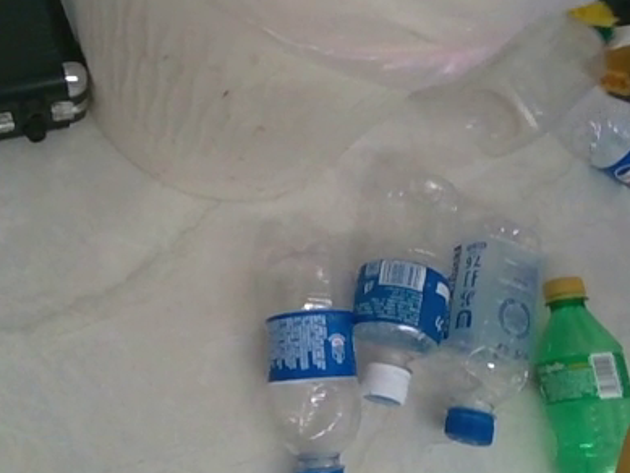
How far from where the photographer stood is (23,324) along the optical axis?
388 millimetres

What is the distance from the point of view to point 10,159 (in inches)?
16.41

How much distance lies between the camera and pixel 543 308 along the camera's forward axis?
1.708 feet

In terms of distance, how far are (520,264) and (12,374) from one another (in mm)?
349

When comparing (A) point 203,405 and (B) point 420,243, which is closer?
(A) point 203,405

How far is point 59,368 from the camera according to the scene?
1.273 feet

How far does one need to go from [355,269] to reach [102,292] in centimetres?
18.3

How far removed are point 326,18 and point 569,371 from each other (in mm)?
324

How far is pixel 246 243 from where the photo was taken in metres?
0.458

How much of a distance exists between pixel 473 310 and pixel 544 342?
6.8cm

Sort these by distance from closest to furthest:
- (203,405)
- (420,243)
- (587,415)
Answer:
(203,405) → (587,415) → (420,243)

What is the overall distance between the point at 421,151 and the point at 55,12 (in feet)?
0.993

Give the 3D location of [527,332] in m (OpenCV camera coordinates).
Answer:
(0.148, 0.067, 0.452)

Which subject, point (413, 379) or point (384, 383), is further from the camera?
point (413, 379)

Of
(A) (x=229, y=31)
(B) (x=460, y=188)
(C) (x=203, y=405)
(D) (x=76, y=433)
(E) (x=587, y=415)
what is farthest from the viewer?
(B) (x=460, y=188)

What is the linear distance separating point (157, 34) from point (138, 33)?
16mm

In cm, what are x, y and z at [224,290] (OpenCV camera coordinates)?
(-6.3, 3.7, 44.1)

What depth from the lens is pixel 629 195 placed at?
610 mm

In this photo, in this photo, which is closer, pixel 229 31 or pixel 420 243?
pixel 229 31

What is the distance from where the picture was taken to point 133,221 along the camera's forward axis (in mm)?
434

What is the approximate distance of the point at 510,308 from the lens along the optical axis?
451 millimetres

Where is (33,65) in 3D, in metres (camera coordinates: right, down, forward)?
(-0.172, -0.104, 0.377)

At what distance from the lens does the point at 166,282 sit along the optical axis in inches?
16.86
